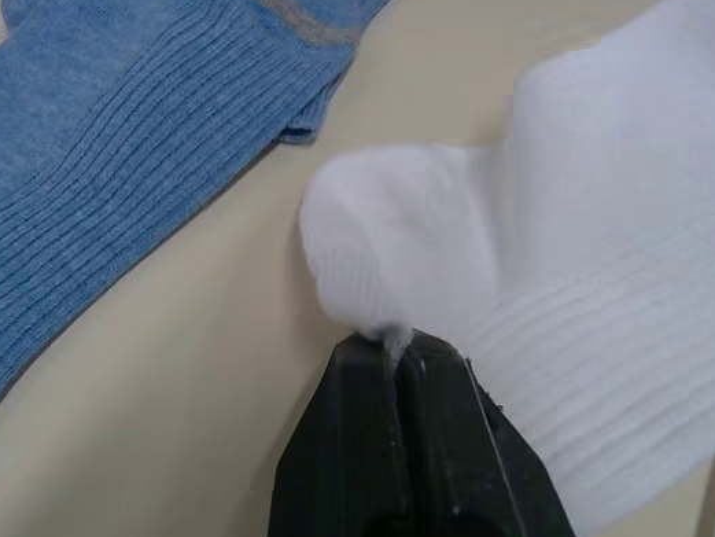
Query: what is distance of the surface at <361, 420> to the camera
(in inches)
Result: 2.5in or so.
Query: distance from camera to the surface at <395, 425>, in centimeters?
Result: About 6.5cm from the camera.
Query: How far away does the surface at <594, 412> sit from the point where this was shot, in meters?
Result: That's 0.086m.
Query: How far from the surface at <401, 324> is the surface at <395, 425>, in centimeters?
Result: About 2.9cm.
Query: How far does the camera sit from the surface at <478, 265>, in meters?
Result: Maybe 0.104m.
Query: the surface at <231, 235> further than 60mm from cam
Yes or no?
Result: yes
